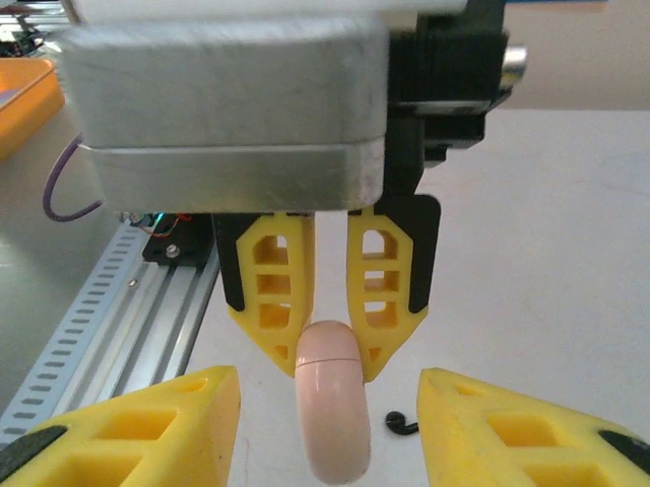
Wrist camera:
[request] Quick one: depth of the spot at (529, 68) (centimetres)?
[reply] approximately 63.6 cm
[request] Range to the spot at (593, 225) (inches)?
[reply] approximately 17.0 in
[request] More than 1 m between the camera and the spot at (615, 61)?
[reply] no
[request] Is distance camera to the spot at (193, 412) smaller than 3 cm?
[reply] no
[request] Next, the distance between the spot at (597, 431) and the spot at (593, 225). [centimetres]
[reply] approximately 44.9 cm
